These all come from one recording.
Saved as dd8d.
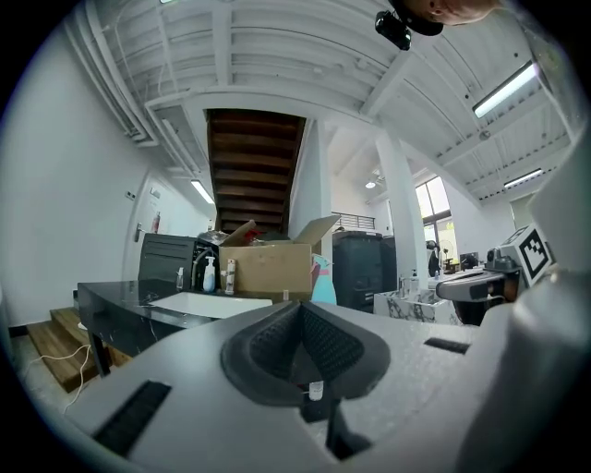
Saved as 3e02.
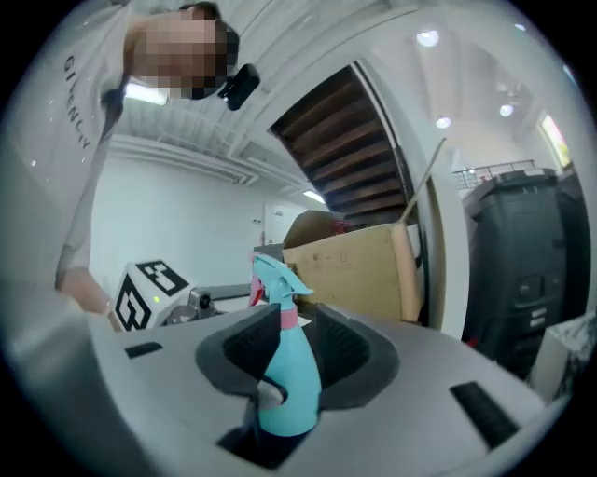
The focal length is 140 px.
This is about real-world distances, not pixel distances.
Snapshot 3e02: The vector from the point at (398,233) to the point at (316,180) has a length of 1961 millimetres.
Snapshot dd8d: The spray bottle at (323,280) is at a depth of 430 millimetres.
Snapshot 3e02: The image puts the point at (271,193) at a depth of 3162 millimetres.
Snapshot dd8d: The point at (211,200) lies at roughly 3135 millimetres from the camera.
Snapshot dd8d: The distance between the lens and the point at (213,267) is 643 millimetres.
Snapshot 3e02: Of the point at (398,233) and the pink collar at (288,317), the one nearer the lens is the pink collar at (288,317).
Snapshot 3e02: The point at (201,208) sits 2135 millimetres from the camera.
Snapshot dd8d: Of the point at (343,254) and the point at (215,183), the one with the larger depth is the point at (215,183).
